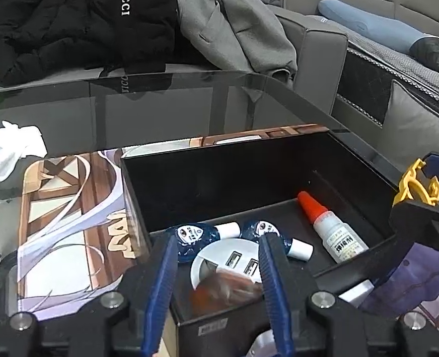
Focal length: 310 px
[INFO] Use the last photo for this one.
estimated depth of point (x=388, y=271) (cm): 19.7
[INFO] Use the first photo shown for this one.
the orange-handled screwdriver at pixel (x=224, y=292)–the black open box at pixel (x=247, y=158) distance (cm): 10.1
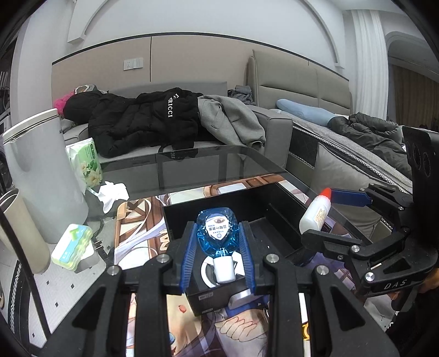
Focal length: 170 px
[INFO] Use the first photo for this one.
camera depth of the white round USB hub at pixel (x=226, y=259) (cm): 19.3
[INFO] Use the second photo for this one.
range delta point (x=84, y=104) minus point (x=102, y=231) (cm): 44.6
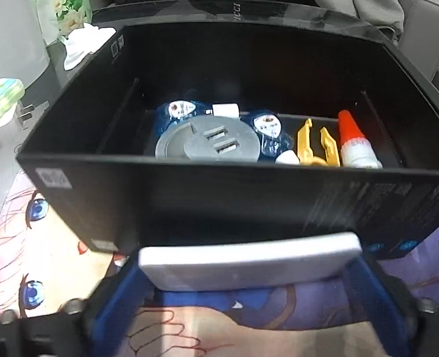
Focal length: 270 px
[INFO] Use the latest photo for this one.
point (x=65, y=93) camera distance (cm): 9.8
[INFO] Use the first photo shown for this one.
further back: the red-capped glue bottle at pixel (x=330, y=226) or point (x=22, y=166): point (x=22, y=166)
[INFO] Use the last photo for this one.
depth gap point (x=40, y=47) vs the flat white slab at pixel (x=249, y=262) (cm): 17.5
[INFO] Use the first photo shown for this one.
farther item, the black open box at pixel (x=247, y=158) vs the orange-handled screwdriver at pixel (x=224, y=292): black open box
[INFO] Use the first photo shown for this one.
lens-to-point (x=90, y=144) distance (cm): 33.6
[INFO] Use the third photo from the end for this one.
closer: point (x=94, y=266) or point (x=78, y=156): point (x=94, y=266)
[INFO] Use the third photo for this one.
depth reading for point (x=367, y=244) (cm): 10.7
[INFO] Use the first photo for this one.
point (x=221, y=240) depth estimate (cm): 20.8
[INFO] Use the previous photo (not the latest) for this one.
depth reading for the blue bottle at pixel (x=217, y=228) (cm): 11.3
